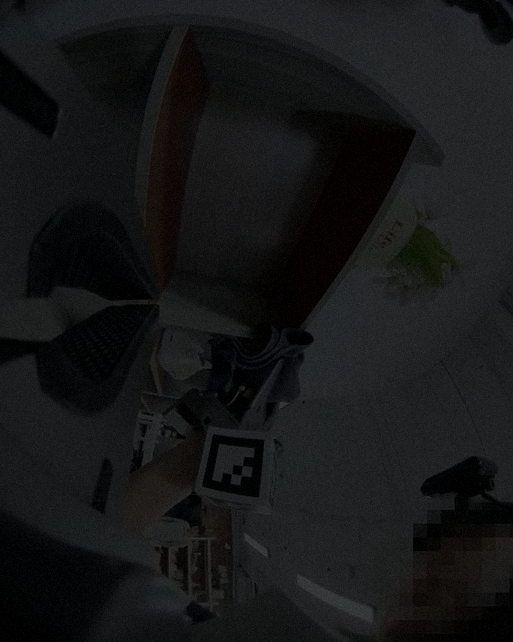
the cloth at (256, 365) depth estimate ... 9.4 in
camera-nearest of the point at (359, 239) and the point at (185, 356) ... the point at (359, 239)
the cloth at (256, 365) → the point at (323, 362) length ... 18.4 in
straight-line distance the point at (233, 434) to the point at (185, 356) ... 7.8 in
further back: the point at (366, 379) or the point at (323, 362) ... the point at (366, 379)
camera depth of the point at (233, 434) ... 5.9 in
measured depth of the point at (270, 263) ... 12.2 in
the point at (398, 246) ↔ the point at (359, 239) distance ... 3.0 in
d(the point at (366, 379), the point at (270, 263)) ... 36.0 in
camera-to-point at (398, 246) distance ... 6.8 in
